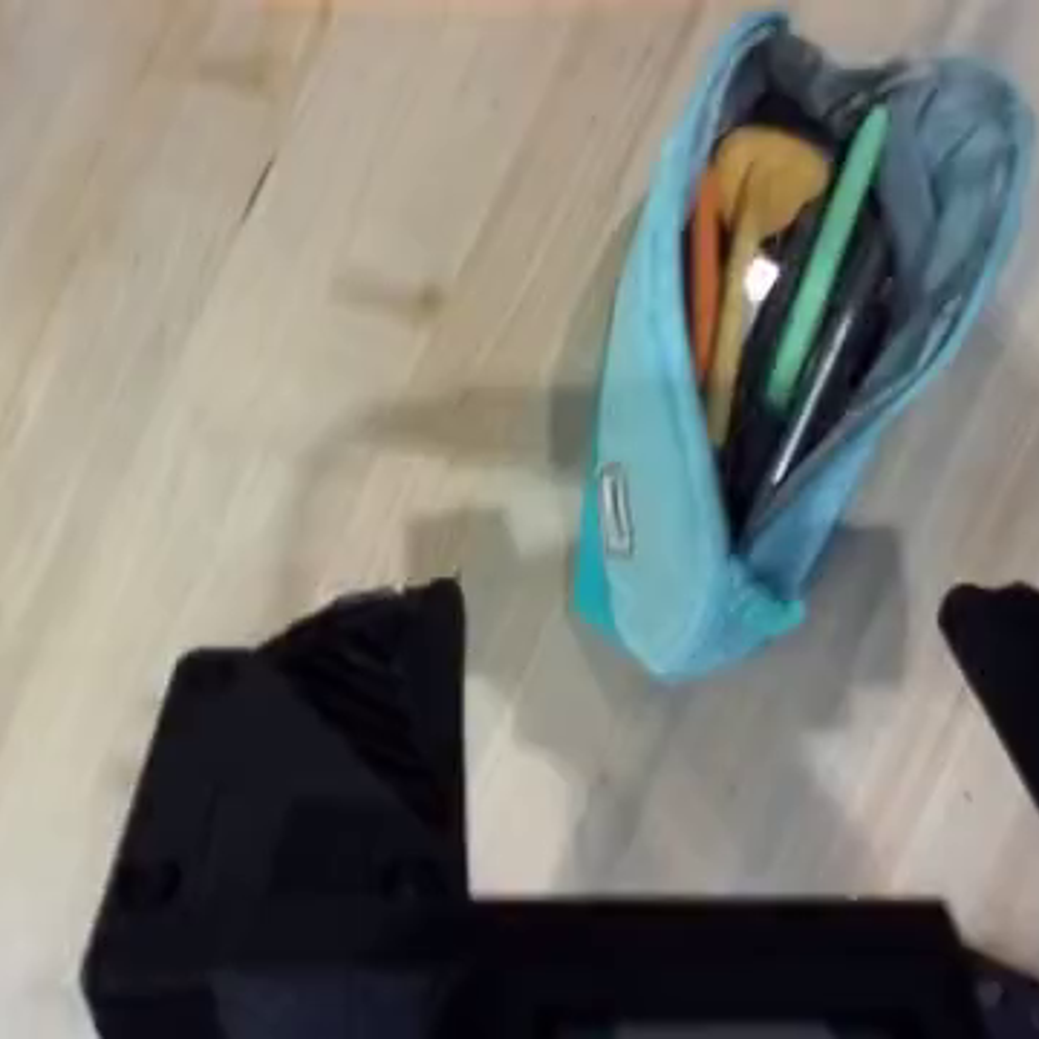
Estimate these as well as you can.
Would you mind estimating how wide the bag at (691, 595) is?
0.094 m
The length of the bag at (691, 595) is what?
0.222 m
